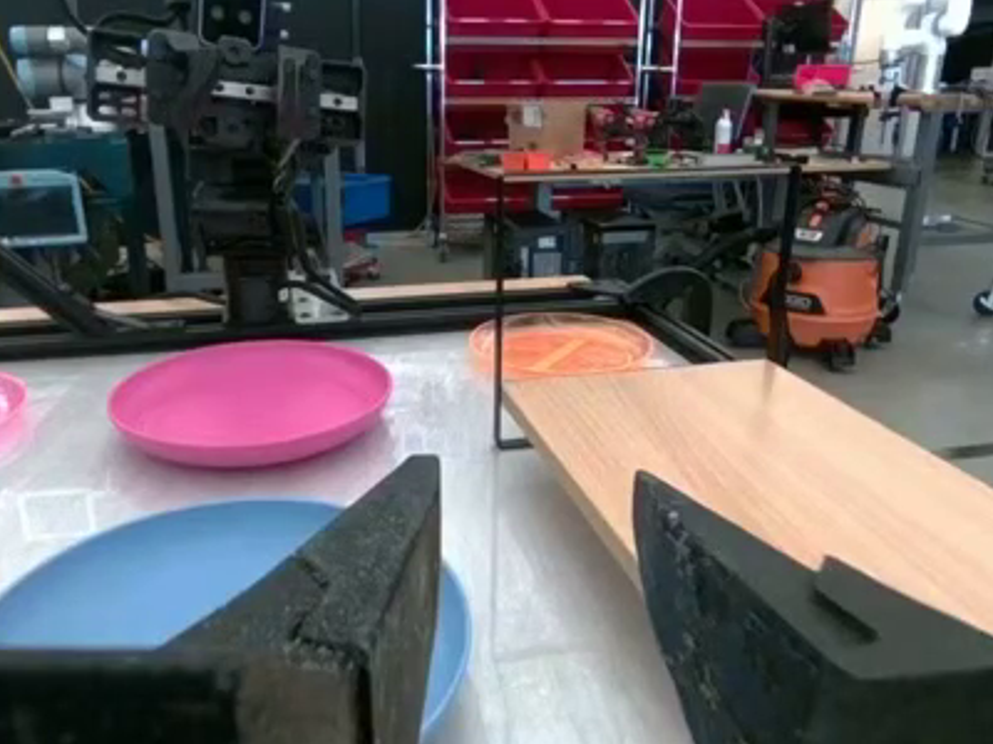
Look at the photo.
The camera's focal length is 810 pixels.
Q: Before grasping, in my camera's picture, do I need to go up or down to point straight at the blue plate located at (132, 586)?
A: down
Q: how far do the fingers have to go forward to get to the blue plate
Measure in mm. No need to be exact. Just the number.
A: 196
Q: Do I correct left or right to get aligned with the blue plate?
A: left
